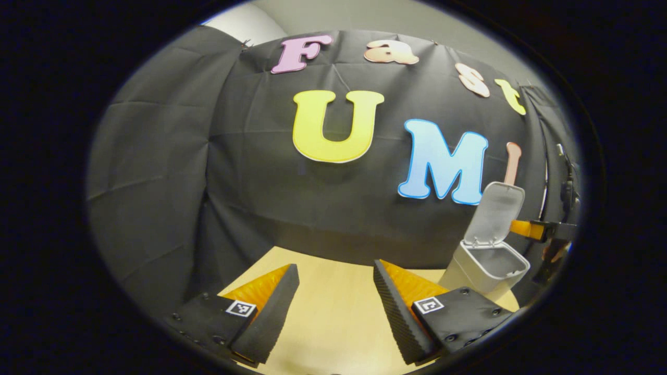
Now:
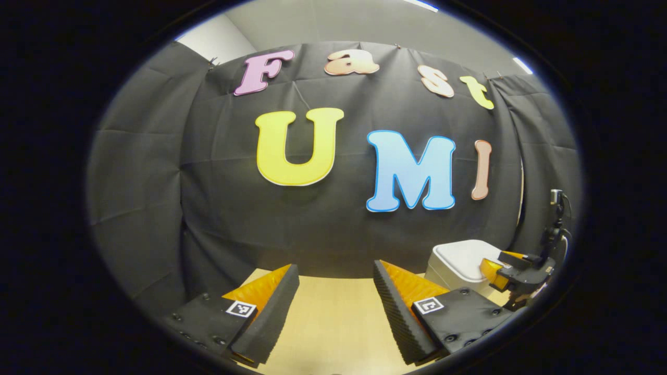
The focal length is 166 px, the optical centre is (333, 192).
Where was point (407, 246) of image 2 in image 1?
[430, 237]
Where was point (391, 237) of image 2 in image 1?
[417, 226]
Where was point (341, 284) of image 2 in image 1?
[359, 269]
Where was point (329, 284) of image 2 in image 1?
[346, 268]
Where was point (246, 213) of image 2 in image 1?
[274, 187]
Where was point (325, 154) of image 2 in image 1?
[364, 134]
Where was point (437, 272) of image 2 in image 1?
[461, 266]
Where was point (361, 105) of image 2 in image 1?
[400, 93]
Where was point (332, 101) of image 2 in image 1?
[372, 86]
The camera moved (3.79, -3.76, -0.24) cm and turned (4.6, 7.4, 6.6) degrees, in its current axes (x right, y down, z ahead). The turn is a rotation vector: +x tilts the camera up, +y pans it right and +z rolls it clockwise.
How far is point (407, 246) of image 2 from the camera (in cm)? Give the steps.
Same point in image 1: (430, 237)
Lens distortion: too large to triangulate
Depth by eye ≈ 60.6 cm
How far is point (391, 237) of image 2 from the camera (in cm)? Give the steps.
Same point in image 1: (417, 226)
Lens distortion: too large to triangulate
Depth by eye ≈ 60.8 cm
